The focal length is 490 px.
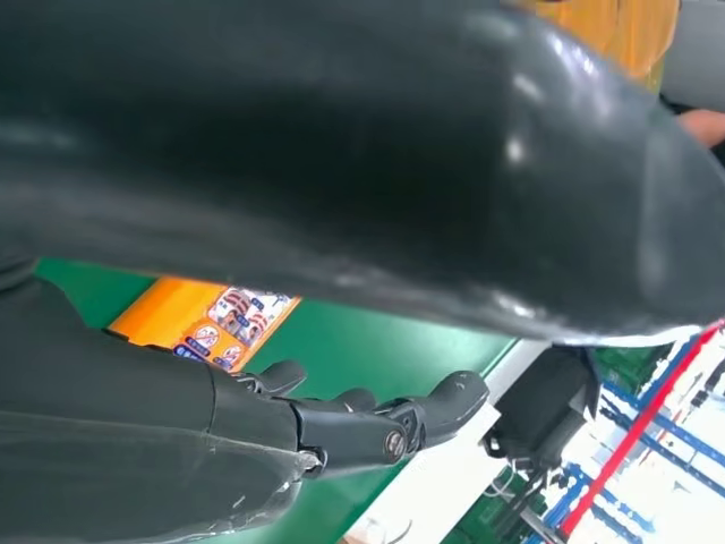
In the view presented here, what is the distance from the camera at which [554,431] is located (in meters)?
1.031

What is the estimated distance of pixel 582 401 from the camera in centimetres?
105.7

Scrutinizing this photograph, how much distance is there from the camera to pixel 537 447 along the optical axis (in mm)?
1030

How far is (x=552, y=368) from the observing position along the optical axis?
1.057 m

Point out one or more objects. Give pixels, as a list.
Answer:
- labelled bottle [206, 323]

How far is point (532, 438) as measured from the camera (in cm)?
103.1

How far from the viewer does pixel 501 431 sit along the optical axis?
1061mm
